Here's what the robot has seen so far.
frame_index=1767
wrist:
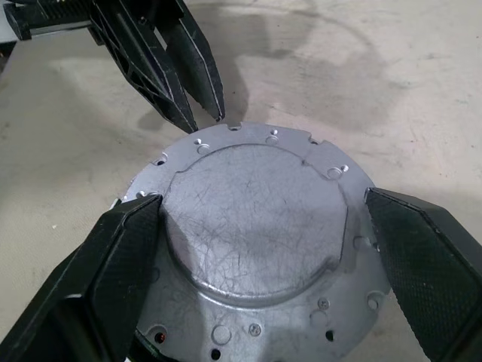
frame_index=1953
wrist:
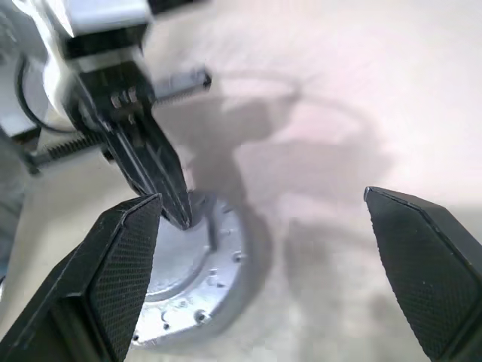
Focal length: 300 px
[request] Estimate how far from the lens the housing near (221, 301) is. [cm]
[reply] 15.7 centimetres.
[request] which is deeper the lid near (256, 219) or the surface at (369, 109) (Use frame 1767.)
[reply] The surface at (369, 109).
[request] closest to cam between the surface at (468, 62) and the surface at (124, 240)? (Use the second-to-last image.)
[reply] The surface at (124, 240).
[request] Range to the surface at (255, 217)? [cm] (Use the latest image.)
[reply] 21.1 centimetres.
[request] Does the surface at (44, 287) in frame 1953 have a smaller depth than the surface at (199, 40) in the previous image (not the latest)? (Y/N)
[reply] Y.
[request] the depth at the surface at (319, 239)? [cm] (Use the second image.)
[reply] 19.0 centimetres.
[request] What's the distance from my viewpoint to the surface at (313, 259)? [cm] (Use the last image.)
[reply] 18.4 centimetres.
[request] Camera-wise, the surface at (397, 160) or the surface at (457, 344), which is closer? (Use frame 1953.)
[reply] The surface at (457, 344).
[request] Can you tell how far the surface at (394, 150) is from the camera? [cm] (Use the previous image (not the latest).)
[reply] 16.1 centimetres.
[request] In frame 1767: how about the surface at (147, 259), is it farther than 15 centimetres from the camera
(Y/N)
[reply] N.
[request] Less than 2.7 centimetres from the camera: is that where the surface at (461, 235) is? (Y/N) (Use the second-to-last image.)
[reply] N.
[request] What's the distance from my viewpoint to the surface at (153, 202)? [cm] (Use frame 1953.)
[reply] 9.6 centimetres.
